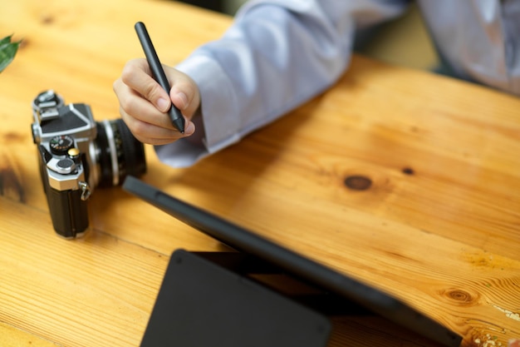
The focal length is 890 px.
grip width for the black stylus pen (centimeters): 1
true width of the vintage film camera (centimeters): 13
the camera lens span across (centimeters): 6
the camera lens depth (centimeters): 91
